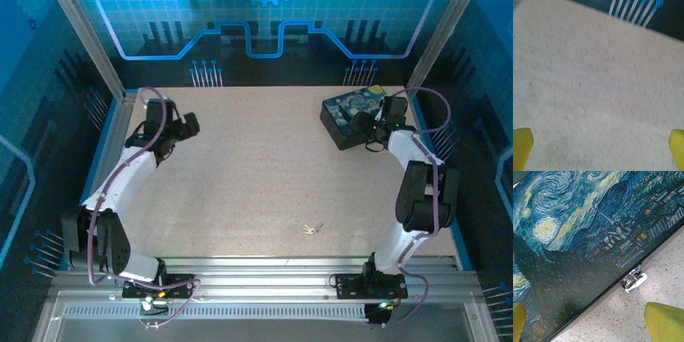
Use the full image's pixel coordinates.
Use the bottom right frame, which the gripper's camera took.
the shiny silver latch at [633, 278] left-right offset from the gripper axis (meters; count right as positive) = +0.050
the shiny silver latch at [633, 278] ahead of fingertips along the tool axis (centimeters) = 4.7
